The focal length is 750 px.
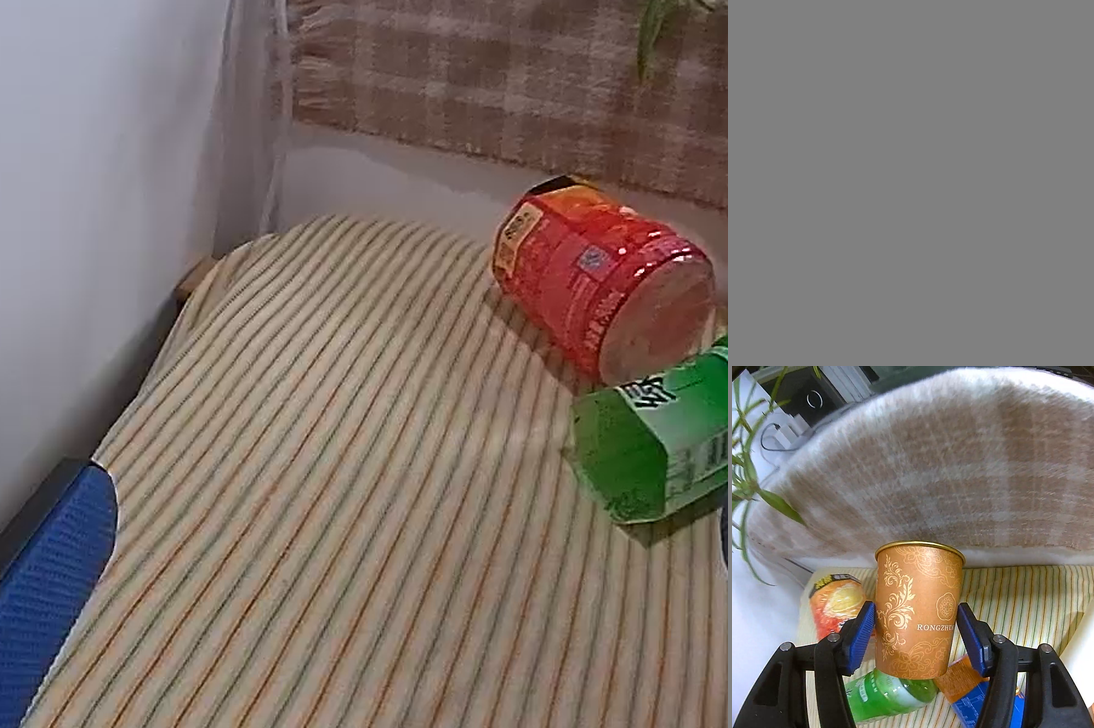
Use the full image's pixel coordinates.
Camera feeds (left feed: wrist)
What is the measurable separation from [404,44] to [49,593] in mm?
397

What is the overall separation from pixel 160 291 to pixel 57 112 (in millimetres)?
151

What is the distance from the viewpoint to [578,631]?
0.252 meters

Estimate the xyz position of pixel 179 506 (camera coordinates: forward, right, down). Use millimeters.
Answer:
(288, -73, 58)

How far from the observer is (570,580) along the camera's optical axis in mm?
271

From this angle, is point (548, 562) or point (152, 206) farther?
point (152, 206)

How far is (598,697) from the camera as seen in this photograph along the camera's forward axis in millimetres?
230

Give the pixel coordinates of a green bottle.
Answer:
(702, 422)

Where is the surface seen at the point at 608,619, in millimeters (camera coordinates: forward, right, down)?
(256, 88, 97)

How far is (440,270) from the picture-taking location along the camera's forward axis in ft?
1.459

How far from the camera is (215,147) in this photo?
45.1cm

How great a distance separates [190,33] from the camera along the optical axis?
38.0cm

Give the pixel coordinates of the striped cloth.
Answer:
(313, 586)

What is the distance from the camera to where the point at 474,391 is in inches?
14.12

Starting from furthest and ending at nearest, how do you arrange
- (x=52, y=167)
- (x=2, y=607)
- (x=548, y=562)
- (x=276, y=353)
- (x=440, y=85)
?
(x=440, y=85)
(x=276, y=353)
(x=52, y=167)
(x=548, y=562)
(x=2, y=607)

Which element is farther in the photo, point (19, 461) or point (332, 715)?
point (19, 461)

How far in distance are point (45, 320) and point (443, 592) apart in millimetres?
221

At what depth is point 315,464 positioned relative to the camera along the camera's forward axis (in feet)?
1.025

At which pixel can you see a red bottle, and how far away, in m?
[605,289], 0.325 m

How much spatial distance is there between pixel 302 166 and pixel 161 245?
0.385 ft
